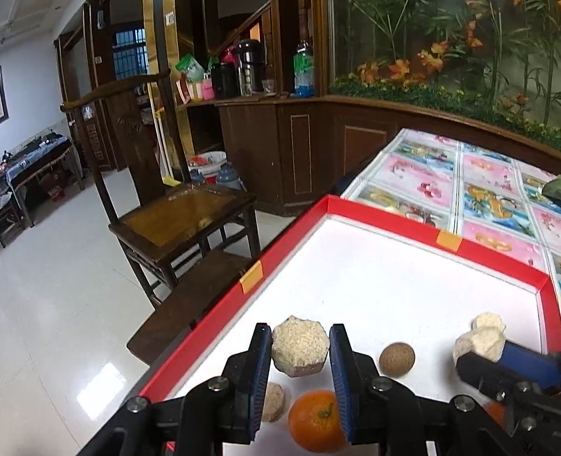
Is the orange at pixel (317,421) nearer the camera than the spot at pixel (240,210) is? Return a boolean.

True

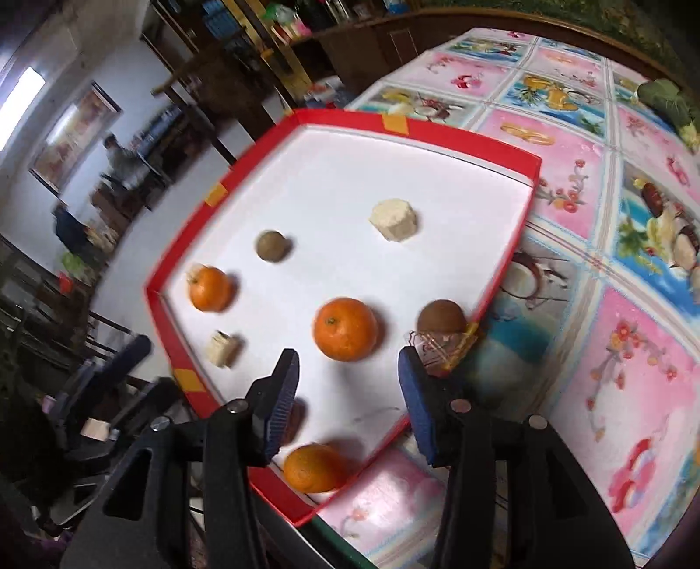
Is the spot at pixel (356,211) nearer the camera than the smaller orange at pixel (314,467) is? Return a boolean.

False

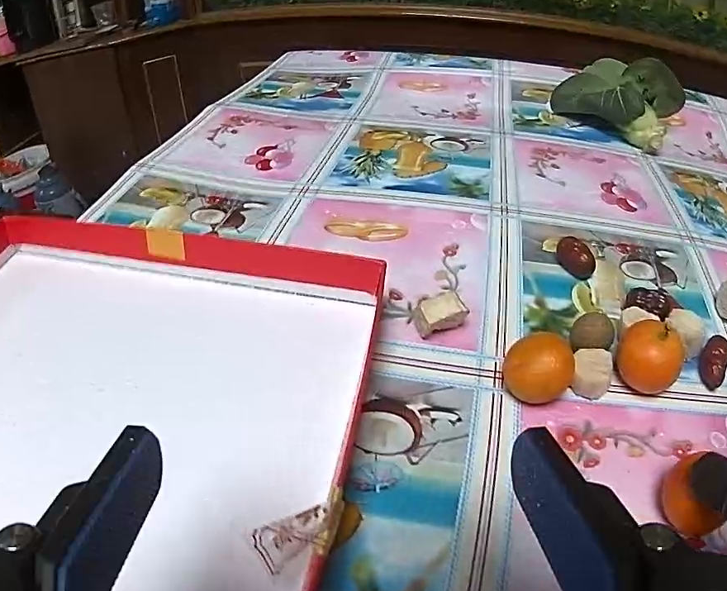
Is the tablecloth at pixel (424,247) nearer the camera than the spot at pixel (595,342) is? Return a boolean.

False

